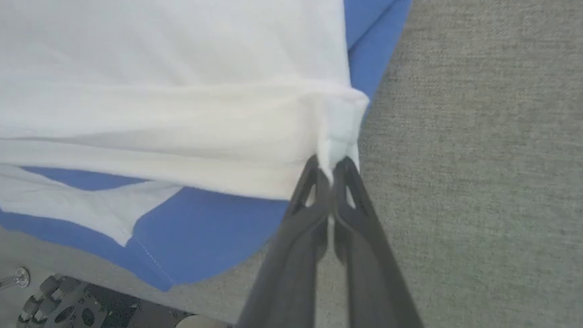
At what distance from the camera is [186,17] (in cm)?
12.6

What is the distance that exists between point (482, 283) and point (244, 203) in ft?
0.295

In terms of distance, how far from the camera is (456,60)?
100mm

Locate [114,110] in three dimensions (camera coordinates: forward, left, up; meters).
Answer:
(0.144, 0.074, 0.023)

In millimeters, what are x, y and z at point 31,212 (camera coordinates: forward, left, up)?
(187, 137, -25)

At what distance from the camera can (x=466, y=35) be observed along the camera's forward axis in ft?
0.320

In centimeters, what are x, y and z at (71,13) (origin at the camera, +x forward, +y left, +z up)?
(14.6, 9.6, 6.6)

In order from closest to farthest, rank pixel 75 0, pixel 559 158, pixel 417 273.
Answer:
pixel 559 158, pixel 417 273, pixel 75 0

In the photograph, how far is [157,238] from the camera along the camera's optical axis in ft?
0.533

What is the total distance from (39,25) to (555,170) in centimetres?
21.5

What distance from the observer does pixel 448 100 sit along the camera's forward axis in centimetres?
10.3

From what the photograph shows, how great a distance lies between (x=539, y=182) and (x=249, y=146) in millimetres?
95

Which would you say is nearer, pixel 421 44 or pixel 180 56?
pixel 421 44

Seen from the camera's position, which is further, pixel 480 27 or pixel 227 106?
pixel 227 106

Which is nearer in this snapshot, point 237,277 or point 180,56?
point 180,56

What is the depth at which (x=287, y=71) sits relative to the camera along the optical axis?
0.117 m

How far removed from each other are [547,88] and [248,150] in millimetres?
98

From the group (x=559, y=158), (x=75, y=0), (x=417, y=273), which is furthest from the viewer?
(x=75, y=0)

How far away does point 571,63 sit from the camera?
0.288 ft

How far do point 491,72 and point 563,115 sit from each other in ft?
0.079

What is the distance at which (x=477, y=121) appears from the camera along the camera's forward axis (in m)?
0.101

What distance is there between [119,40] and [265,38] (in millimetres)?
66

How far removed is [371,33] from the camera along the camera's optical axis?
10.6cm
